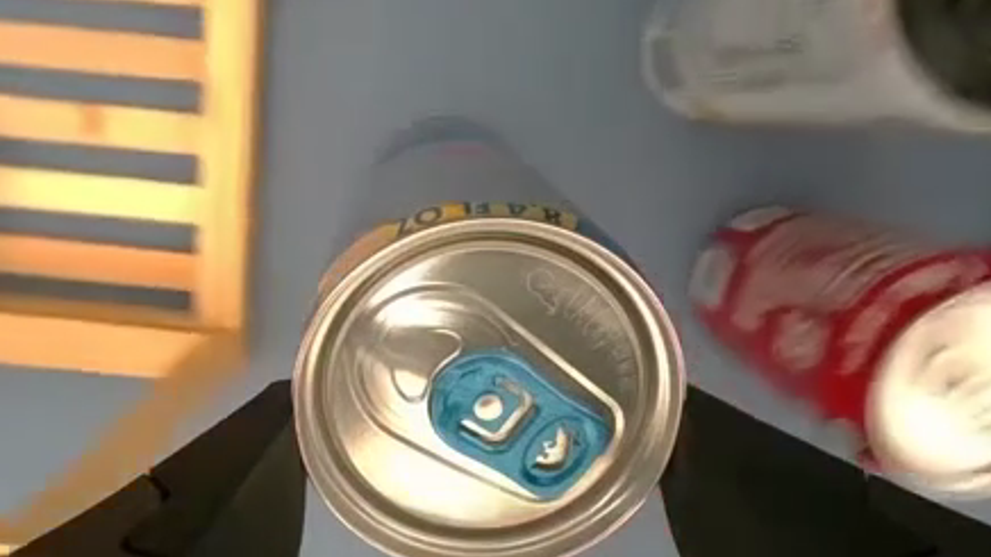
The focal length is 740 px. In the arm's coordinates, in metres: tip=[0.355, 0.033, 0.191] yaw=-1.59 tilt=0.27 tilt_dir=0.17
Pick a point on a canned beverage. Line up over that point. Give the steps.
Canned beverage: pixel (492, 383)
Going straight down, the gripper lands at: (483, 417)
Error right in the image ≈ 0.001 m
Error up in the image ≈ 0.008 m
Image right, in the arm's axes = (cos(yaw), sin(yaw)) = (cos(-1.59), sin(-1.59)) = (-0.019, -1.000)
Image up, in the arm's axes = (-sin(yaw), cos(yaw)) = (1.000, -0.019)
Move = error right * image right + error up * image up = 0.001 * (-0.019, -1.000) + 0.008 * (1.000, -0.019) = (0.008, -0.001) m
Target = tip + move = (0.355, 0.033) + (0.008, -0.001) = (0.363, 0.032) m
Distance to move = sqrt(0.008^2 + (-0.001)^2) = 0.008 m
Lined up before moving (within 0.02 m)? 0.008 < 0.02, so yes
